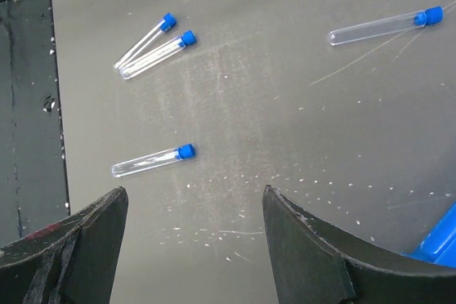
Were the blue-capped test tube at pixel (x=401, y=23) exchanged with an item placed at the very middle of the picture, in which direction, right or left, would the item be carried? right
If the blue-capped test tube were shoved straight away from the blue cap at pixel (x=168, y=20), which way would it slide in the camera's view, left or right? right
